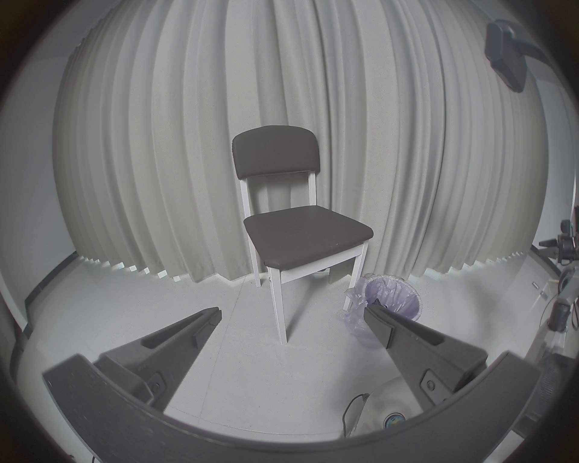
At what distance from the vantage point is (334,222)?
20.80 inches

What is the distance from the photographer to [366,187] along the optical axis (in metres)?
0.660

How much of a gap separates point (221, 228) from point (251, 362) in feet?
1.977

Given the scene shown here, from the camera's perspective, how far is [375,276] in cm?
55.6

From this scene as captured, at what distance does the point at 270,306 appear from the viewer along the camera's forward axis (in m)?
0.736

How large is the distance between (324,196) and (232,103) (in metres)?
0.595

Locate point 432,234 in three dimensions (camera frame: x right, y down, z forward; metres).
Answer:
(0.827, 0.011, 0.703)

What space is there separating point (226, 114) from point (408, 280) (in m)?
1.340

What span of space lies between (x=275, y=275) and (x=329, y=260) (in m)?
0.164

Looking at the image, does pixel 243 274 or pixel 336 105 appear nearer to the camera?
pixel 336 105

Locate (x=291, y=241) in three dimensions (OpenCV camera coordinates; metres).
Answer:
(0.009, 0.026, 0.420)

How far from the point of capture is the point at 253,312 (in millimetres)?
699

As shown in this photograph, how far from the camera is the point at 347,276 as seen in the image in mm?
901

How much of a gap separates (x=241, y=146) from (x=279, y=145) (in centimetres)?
15.2

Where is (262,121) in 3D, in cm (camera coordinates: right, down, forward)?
(-11.2, -46.9, 57.5)

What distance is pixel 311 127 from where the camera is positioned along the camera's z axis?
24.70 inches

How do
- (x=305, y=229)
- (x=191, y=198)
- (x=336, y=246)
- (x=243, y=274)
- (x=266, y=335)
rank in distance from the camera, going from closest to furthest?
(x=336, y=246)
(x=305, y=229)
(x=266, y=335)
(x=191, y=198)
(x=243, y=274)

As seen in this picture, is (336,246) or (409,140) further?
(409,140)

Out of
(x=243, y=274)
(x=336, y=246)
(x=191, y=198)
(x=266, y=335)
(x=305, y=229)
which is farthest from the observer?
(x=243, y=274)

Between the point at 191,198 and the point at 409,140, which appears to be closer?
the point at 409,140

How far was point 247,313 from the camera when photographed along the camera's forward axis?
692 millimetres

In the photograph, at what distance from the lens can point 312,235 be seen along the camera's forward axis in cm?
44.4

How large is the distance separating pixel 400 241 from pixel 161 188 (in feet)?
3.953
